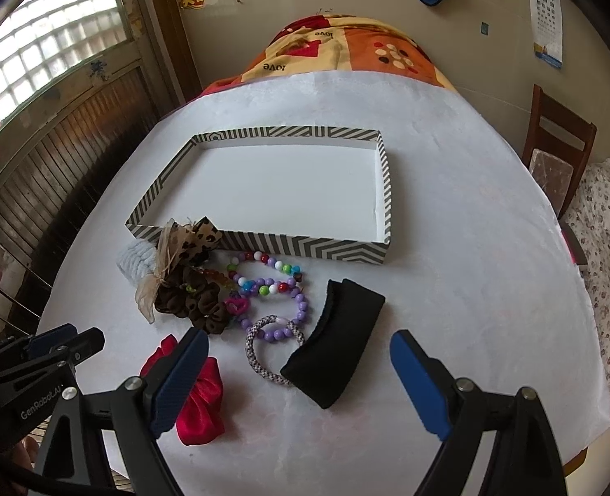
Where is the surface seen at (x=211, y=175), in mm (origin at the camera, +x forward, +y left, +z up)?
(372, 147, 117)

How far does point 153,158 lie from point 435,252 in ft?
1.783

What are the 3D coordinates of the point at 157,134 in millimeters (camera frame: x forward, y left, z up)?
(504, 362, 288)

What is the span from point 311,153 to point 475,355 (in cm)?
35.2

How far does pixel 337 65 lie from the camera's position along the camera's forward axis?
47.0cm

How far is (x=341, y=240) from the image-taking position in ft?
0.751

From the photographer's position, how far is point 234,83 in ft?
1.632

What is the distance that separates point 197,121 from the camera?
1.595 ft

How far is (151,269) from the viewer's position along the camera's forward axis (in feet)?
0.791

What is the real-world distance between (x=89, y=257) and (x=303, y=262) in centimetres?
35.4

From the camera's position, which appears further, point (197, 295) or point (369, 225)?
point (369, 225)

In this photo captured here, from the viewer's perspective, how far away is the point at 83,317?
9.37 inches

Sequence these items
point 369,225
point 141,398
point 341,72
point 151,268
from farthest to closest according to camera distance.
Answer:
point 341,72 → point 369,225 → point 151,268 → point 141,398

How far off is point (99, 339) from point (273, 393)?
0.152 m

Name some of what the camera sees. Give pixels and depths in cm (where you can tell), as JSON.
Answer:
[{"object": "black folded fabric band", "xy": [335, 343]}, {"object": "multicoloured bead bracelet", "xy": [274, 277]}, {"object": "purple bead bracelet", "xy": [302, 306]}, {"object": "silver-and-purple woven rope bracelet", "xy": [267, 353]}, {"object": "brown fabric scrunchie", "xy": [195, 300], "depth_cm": 21.7}, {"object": "striped shallow cardboard tray", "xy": [309, 246], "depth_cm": 24.5}]

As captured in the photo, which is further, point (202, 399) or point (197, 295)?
point (197, 295)

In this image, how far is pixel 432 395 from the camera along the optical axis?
6.7 centimetres

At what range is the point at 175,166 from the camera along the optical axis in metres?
0.368
